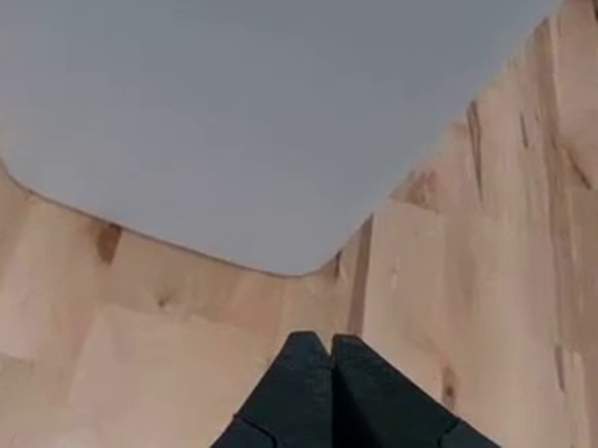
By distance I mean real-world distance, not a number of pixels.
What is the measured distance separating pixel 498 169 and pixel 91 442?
0.30 metres

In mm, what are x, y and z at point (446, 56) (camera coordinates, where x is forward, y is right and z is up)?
(212, 46, 52)

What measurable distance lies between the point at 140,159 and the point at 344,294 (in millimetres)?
133

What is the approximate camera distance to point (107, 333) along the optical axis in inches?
11.90

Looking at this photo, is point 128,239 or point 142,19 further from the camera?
point 128,239

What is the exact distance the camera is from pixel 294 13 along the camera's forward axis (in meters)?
0.21

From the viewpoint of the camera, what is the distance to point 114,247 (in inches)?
12.85

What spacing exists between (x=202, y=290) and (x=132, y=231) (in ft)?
0.15

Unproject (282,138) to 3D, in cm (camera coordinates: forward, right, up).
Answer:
(25.7, -0.7, 3.2)

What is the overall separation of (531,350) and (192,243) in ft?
0.65

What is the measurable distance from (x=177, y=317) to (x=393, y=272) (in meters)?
0.12

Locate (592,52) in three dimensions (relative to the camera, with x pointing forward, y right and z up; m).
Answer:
(0.551, 0.237, 0.138)

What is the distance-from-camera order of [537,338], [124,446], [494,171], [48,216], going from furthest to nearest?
[494,171] > [537,338] > [48,216] > [124,446]

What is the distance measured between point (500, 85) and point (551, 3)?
12.27 inches

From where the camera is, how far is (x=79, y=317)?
0.30 m

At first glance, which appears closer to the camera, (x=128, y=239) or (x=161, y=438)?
(x=161, y=438)

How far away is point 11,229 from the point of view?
0.31m

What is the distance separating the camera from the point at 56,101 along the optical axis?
0.26m

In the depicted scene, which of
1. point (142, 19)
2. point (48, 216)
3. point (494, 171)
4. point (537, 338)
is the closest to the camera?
point (142, 19)

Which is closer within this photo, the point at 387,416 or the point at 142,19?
the point at 387,416

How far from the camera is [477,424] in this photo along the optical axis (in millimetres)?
338

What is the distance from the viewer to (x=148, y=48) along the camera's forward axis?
0.750ft

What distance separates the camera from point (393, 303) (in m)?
0.36
